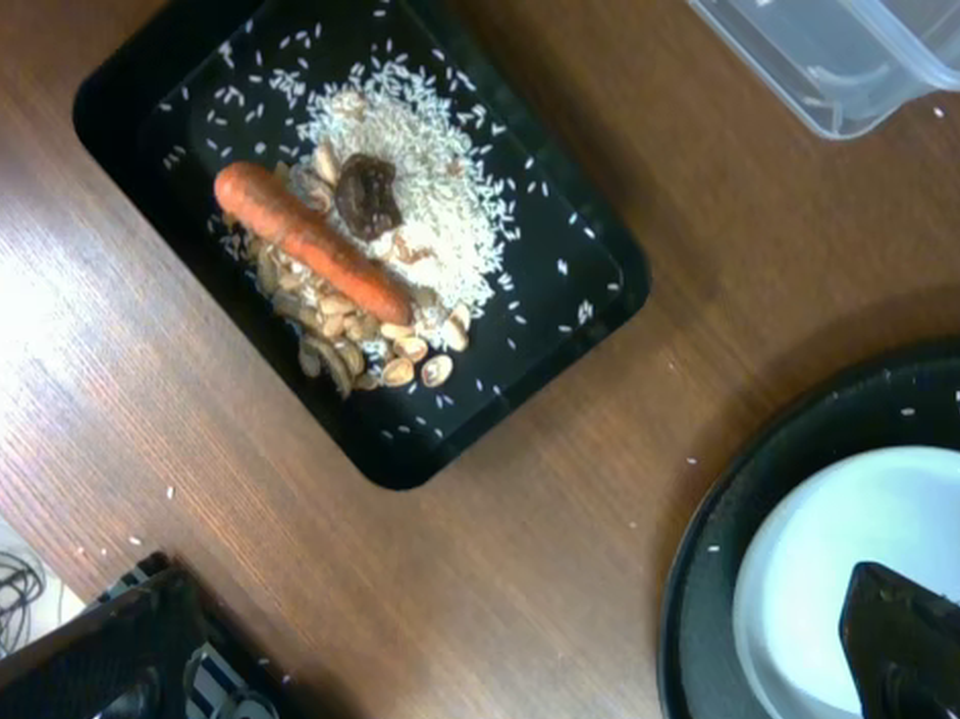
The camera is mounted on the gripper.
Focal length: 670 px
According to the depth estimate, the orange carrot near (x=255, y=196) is thirty-four centimetres from the camera.
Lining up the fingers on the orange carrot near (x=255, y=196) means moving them fourteen centimetres left and zero centimetres up.
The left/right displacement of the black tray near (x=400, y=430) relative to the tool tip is seven centimetres left.
